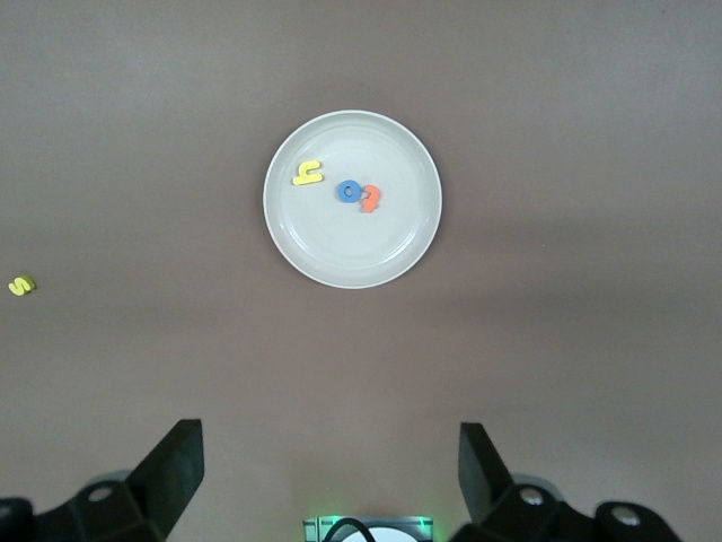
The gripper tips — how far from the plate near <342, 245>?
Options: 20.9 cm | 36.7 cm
36.7 cm
